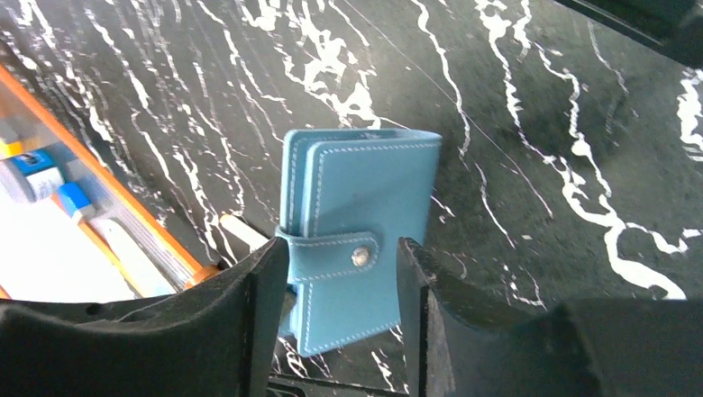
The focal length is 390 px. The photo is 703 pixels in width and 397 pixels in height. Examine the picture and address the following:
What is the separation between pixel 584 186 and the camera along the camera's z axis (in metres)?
0.185

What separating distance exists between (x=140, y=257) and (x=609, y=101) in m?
0.527

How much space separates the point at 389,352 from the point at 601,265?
191 mm

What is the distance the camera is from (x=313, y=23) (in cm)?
23.2

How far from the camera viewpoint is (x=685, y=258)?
173mm

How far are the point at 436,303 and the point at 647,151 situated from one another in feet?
0.475

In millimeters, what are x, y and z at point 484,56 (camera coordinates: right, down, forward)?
(64, -68, 186)

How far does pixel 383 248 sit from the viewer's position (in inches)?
7.16

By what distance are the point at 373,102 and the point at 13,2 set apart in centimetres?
47.2

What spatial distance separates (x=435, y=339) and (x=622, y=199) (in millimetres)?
152

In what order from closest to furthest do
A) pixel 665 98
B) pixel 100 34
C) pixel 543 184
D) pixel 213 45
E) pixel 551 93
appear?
pixel 665 98
pixel 551 93
pixel 543 184
pixel 213 45
pixel 100 34

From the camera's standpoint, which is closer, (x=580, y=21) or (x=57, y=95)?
(x=580, y=21)

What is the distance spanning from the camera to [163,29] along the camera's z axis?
0.313 metres

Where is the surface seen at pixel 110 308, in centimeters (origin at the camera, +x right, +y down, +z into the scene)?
(-10.3, 4.7, 16.8)

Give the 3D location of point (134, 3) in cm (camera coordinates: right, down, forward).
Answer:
(-17.7, -16.0, 32.0)

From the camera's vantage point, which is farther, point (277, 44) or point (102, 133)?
point (102, 133)

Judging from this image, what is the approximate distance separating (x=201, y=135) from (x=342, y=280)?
0.233 m

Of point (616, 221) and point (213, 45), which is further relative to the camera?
point (213, 45)

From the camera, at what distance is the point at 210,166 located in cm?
36.0

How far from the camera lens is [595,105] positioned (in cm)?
16.8

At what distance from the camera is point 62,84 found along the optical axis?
0.463 metres

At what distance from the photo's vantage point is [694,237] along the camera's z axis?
0.550 ft

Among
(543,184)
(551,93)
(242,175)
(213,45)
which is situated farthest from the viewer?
(242,175)
